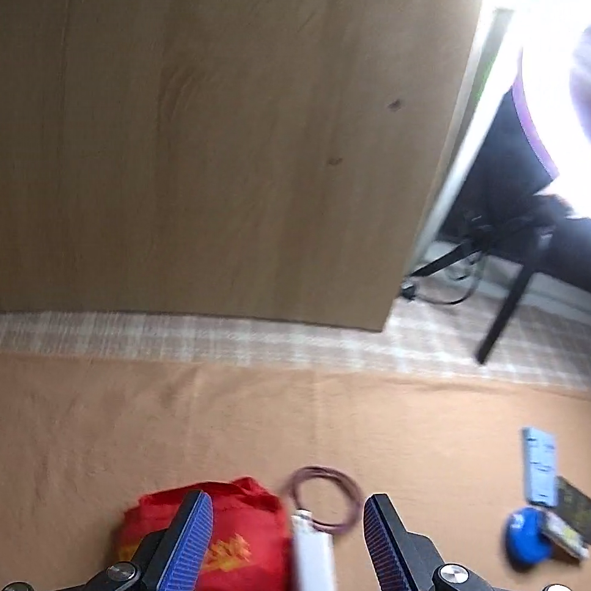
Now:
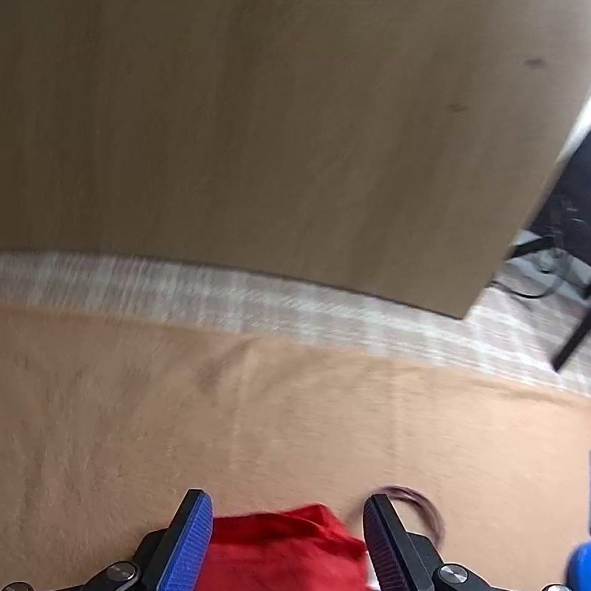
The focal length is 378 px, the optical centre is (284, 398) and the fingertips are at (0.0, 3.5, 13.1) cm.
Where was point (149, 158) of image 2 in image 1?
[113, 233]
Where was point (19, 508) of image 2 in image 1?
[31, 498]
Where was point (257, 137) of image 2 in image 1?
[189, 210]
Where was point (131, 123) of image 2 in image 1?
[97, 207]
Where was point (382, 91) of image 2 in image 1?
[274, 158]
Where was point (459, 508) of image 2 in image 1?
[380, 484]
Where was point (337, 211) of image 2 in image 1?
[257, 258]
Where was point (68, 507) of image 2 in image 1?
[67, 495]
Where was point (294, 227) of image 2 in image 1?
[228, 275]
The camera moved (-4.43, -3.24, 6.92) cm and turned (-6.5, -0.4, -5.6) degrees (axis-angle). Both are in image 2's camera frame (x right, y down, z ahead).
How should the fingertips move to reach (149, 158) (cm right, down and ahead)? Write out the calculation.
In image 1: (113, 233)
Lens distortion: too large to triangulate
Estimated depth ≈ 21.9 cm
Right of the camera ≈ -9.7 cm
Down from the camera ≈ -17.2 cm
Offset = (right, down, depth) − fingertips = (-9.7, -17.2, 21.9) − (0.0, 3.5, 13.1) = (-9.7, -20.7, 8.8) cm
Is that point where the fingertips would close? no
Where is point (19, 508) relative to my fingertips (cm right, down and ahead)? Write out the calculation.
In image 1: (31, 498)
Lens distortion: large, but it has little effect on this depth
With the camera's turn undone = (31, 498) rotated by (6.5, 0.4, 5.6) degrees = (33, 429)
Disparity in y = 429 − 508 = -79 px
Pixels from centre = 429 − 398 = 31 px
Depth = (focal length × move down − pixels from centre × move ahead) ÷ disparity = (378 × (-3.24) − 31 × 6.92) ÷ (-79) = (-1224.72 − 214.52) ÷ (-79) = -1439.24 ÷ (-79) = 18.2 cm
Right of the camera ≈ -16.2 cm
Down from the camera ≈ 6.7 cm
Offset = (right, down, depth) − fingertips = (-16.2, 6.7, 18.2) − (0.0, 3.5, 13.1) = (-16.2, 3.2, 5.1) cm
Is that point where the fingertips would close? no
